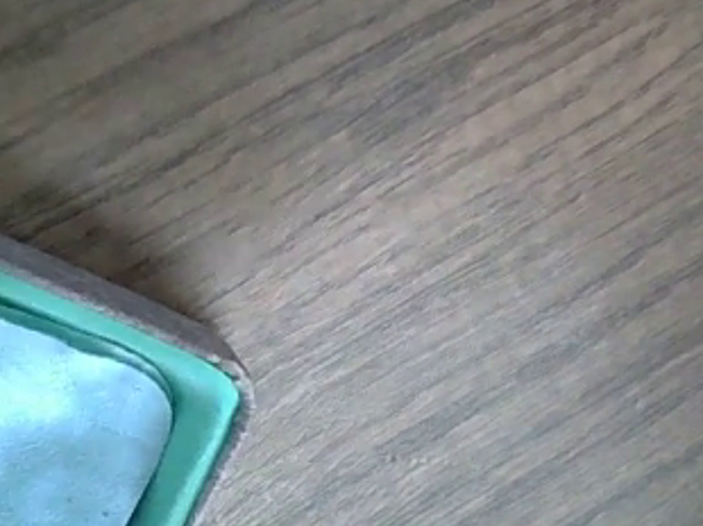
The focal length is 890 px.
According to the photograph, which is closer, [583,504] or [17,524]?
[17,524]

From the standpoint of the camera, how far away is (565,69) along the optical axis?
5.76 inches

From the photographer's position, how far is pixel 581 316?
0.530 feet

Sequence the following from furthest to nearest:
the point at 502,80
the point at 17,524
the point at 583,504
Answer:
the point at 583,504
the point at 502,80
the point at 17,524

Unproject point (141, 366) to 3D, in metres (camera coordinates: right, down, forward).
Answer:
(-0.028, 0.014, 0.116)

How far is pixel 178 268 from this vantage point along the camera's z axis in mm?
135

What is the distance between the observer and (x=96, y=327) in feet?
0.379

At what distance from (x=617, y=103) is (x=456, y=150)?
0.098 ft

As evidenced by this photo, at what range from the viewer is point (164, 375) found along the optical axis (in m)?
0.119

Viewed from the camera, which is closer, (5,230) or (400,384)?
(5,230)

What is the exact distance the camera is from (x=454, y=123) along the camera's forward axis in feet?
0.469

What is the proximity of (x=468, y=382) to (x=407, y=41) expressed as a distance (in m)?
0.060

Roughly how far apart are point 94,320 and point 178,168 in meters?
0.028

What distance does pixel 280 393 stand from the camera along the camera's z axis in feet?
0.482

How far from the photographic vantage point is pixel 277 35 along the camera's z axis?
0.130 meters

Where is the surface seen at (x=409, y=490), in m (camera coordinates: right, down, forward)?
(0.010, 0.041, 0.161)

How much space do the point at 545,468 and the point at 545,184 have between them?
0.055m

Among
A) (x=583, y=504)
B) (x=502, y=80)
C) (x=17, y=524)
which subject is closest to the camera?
(x=17, y=524)

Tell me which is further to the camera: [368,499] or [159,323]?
[368,499]

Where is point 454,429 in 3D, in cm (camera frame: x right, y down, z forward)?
(1.9, 3.0, 16.0)

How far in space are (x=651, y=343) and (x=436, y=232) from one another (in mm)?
52

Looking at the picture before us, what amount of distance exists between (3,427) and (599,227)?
0.337 feet

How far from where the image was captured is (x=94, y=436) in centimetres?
11.5
